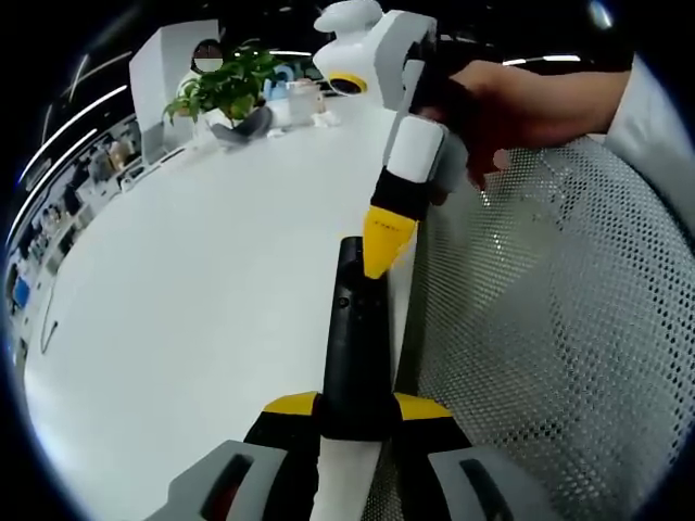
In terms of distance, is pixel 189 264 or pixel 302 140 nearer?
pixel 189 264

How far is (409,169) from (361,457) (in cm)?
15.4

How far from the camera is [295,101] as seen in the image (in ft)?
1.48

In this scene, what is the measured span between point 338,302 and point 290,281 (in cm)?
5.3

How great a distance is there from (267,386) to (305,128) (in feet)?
2.01

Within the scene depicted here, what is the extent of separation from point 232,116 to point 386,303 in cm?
68.1

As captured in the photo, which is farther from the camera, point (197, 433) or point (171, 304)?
point (171, 304)

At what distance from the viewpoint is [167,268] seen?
7.54 inches

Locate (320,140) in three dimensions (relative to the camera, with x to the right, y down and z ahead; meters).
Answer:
(-0.082, -0.296, 0.416)

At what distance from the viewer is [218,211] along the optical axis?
0.26 meters

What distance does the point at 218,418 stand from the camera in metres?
0.11

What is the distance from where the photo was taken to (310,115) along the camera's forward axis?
48.7cm

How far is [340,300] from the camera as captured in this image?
14.5 cm

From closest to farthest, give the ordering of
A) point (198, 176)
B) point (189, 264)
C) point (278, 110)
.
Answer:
1. point (189, 264)
2. point (198, 176)
3. point (278, 110)

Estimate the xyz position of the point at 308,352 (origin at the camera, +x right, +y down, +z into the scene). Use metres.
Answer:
(-0.033, 0.046, 0.139)

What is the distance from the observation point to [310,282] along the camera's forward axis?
17.5 cm

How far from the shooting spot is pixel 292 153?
1.209 feet
